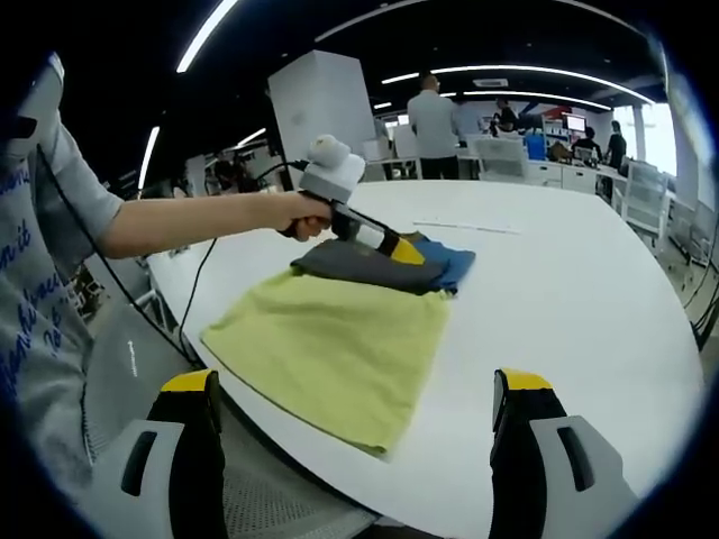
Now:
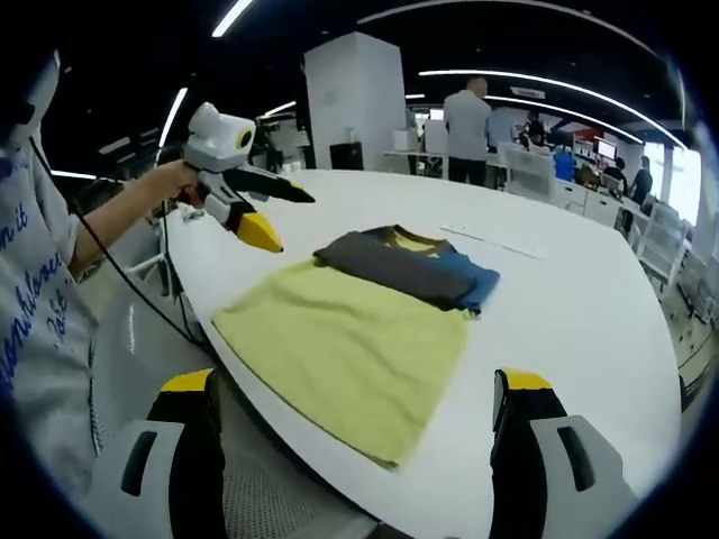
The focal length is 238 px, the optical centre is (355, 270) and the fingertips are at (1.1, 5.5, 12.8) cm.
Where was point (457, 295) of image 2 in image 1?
[432, 279]
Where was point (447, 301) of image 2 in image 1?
[422, 286]
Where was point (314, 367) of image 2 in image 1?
[297, 366]
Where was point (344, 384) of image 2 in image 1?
[326, 378]
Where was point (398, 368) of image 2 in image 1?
[379, 356]
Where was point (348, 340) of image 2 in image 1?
[329, 337]
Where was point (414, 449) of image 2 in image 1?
[401, 433]
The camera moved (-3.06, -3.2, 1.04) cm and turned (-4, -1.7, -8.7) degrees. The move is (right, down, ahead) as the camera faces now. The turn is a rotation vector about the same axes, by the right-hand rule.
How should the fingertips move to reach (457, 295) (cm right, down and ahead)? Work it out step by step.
Same point in image 1: (432, 279)
Lens distortion: too large to triangulate
Estimated depth ≈ 35.0 cm
Right of the camera ≈ 16.1 cm
Down from the camera ≈ 4.1 cm
From the fingertips = (right, down, depth) - fingertips = (16.1, 4.1, 35.0) - (1.1, 5.5, 12.8) = (15.0, -1.4, 22.2) cm
Would the fingertips close on that exact spot? no
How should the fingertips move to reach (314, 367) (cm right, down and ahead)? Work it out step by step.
Same point in image 1: (297, 366)
Lens distortion: small
With the camera's turn undone = (297, 366) rotated by (4, 1.7, 8.7) degrees = (294, 338)
Parallax in y = 338 - 367 = -29 px
Pixels from centre = 338 - 270 = 68 px
Depth = (focal length * move down - pixels from centre * move ahead) / parallax = (238 * (-3.2) - 68 * 1.04) / (-29) = (-761.6 - 70.72) / (-29) = -832.32 / (-29) = 28.7 cm
Right of the camera ≈ -5.4 cm
Down from the camera ≈ 12.7 cm
From the fingertips = (right, down, depth) - fingertips = (-5.4, 12.7, 28.7) - (1.1, 5.5, 12.8) = (-6.5, 7.2, 15.9) cm
Would the fingertips close on that exact spot? no
